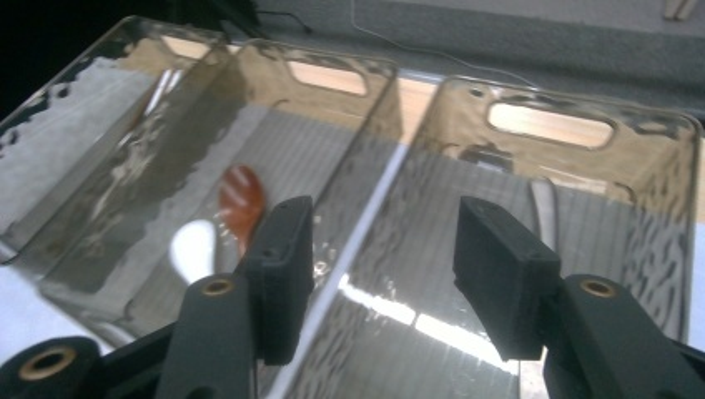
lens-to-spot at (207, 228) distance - 12.3 inches
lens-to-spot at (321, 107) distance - 14.4 inches
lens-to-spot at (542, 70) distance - 48.3 inches
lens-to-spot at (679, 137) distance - 8.5 inches
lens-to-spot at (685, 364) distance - 2.0 inches
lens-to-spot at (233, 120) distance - 14.5 inches
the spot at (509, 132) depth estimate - 11.0 inches
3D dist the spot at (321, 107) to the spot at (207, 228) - 6.3 inches
